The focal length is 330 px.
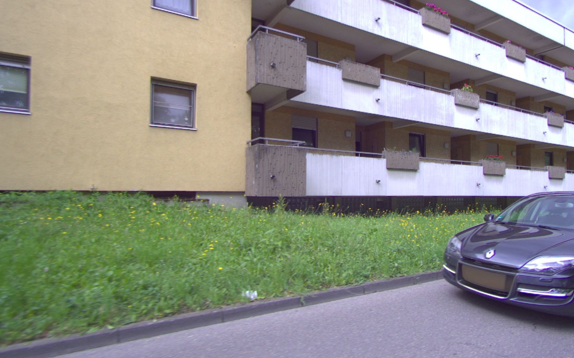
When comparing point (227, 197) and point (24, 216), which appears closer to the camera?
point (24, 216)

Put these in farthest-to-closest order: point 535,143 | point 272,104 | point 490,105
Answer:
point 535,143, point 490,105, point 272,104

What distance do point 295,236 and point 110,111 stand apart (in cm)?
499

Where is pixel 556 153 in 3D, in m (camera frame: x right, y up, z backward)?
(17.43, 1.61, -20.73)

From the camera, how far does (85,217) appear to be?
19.4ft

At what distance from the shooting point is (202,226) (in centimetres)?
625

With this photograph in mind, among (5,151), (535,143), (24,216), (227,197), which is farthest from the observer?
(535,143)

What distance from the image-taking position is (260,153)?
8.31 m

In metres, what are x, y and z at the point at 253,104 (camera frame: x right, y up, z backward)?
(-1.16, 2.48, -11.65)

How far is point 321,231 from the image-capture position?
582cm

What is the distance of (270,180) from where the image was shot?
8386mm

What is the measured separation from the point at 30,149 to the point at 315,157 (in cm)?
685

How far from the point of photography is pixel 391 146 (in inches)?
543

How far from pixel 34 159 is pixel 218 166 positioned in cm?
377

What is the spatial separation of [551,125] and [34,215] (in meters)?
22.2

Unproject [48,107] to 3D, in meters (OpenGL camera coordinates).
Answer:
(-4.88, 1.42, -7.05)

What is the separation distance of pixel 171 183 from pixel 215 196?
117 cm

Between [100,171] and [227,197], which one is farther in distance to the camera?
[227,197]

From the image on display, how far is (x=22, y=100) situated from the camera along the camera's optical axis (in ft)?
22.9

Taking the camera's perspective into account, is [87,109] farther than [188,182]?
No

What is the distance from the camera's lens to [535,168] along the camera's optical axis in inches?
649

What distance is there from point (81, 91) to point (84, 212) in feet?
8.72

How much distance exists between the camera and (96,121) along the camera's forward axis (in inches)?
293
